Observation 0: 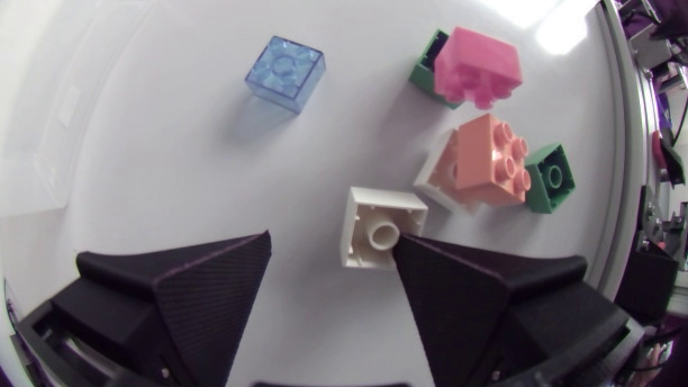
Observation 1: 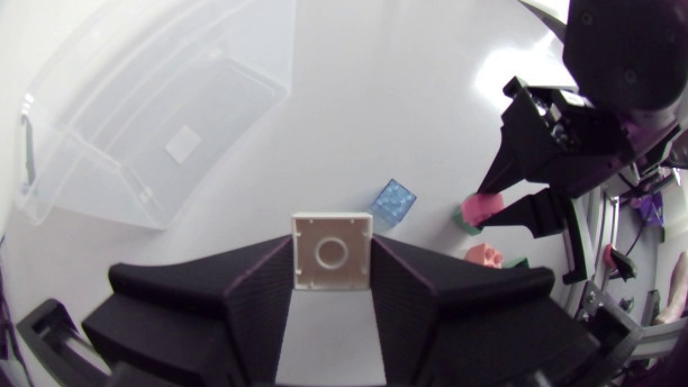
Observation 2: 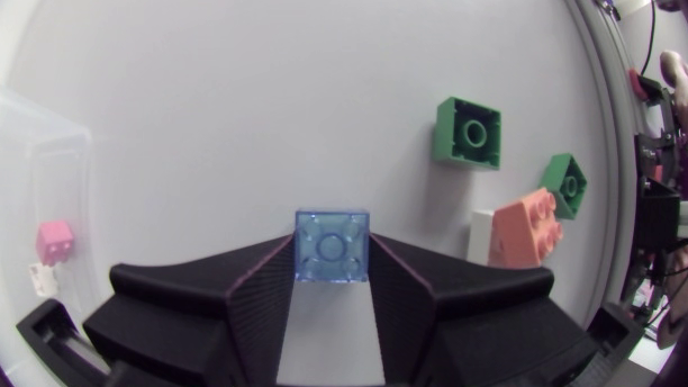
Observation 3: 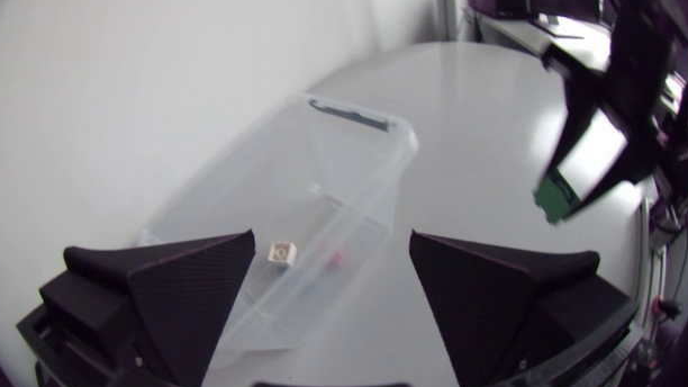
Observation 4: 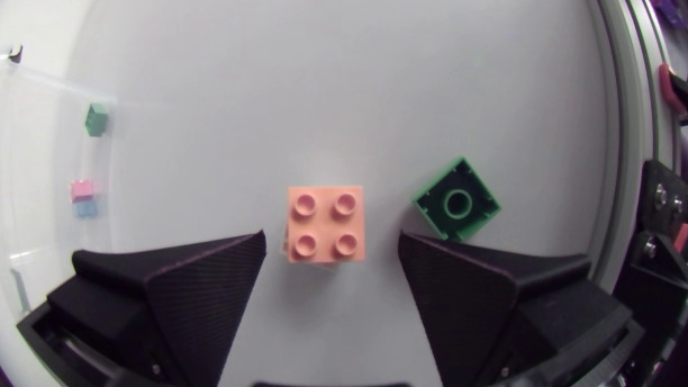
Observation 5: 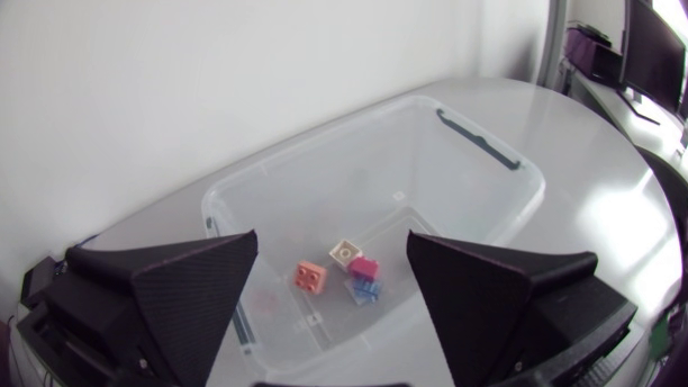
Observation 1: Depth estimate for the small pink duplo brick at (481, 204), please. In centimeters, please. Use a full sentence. The small pink duplo brick at (481, 204) is at a depth of 20.4cm.
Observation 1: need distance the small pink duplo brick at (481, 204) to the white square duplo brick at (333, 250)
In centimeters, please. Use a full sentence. The small pink duplo brick at (481, 204) and the white square duplo brick at (333, 250) sit about 16.5cm from each other.
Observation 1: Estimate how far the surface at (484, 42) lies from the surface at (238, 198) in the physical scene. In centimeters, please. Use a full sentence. The straight-line distance between the surface at (238, 198) and the surface at (484, 42) is 49.3cm.
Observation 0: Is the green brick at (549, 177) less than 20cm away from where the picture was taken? yes
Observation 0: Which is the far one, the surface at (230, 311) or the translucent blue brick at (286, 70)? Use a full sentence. For the surface at (230, 311) versus the translucent blue brick at (286, 70), the deeper object is the translucent blue brick at (286, 70).
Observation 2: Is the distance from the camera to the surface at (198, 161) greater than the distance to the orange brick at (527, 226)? yes
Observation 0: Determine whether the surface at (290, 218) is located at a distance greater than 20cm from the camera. no
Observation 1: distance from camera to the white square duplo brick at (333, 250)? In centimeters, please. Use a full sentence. The z-distance from the camera to the white square duplo brick at (333, 250) is 9.8cm.
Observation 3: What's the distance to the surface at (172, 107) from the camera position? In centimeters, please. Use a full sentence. The camera's distance to the surface at (172, 107) comes out to 42.2cm.
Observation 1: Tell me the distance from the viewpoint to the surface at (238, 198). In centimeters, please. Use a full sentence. Relative to the camera, the surface at (238, 198) sits at a depth of 24.4cm.
